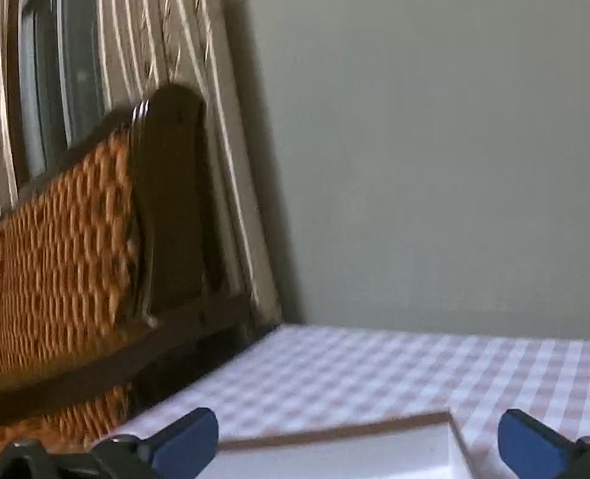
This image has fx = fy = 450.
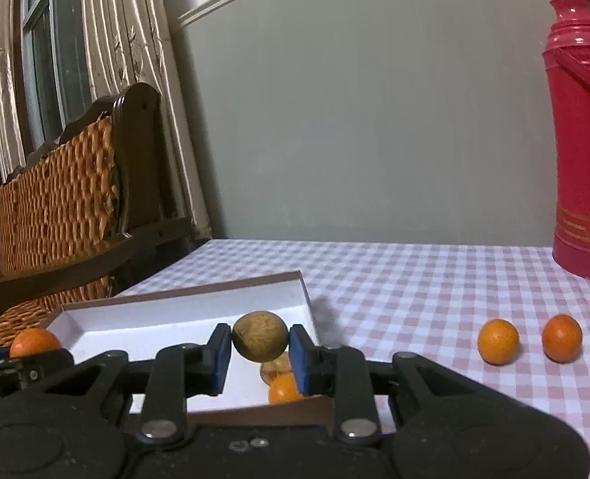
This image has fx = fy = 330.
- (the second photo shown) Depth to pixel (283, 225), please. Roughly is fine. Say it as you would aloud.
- seventy-one centimetres
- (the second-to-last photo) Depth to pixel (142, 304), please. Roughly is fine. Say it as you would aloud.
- sixty-one centimetres
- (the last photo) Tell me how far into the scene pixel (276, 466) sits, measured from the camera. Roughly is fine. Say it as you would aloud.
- five centimetres
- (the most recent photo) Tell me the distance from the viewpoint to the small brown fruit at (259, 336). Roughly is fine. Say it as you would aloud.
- thirteen centimetres
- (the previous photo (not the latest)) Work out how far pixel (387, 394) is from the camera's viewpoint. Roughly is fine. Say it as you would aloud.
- forty centimetres
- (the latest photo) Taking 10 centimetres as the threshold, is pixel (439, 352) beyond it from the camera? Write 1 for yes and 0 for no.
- 1
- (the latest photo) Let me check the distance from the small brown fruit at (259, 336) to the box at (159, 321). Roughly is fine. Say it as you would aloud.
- thirty centimetres
